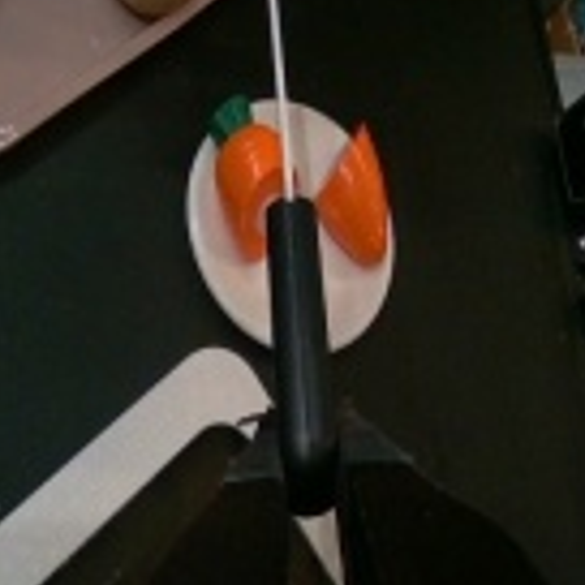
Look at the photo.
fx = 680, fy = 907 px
Find the depth of the surface at 432,122. Report lengths in cm. 35.7 cm
Compare the depth of the surface at 565,126 and the surface at 66,144; which is closer to the camera? The surface at 66,144
I need to know: is the surface at 187,268 over 20 cm from the camera? Yes
Estimate how far from the lens the surface at 161,66 is. Report lengths in cm. 32.0 cm
If you measured from the camera, would the surface at 66,277 or the surface at 488,191 be closer? The surface at 66,277
